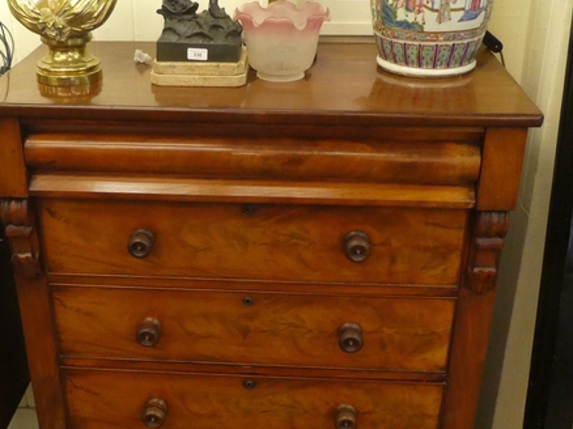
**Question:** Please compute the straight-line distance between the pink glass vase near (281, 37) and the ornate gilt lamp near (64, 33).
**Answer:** roughly 1.5 ft

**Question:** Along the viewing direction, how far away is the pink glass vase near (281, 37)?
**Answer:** roughly 8.3 ft

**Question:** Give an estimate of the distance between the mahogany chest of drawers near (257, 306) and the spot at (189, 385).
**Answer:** roughly 0.9 ft

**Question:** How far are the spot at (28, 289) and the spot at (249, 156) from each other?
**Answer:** roughly 2.0 ft

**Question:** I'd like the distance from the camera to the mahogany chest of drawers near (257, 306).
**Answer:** roughly 8.7 ft

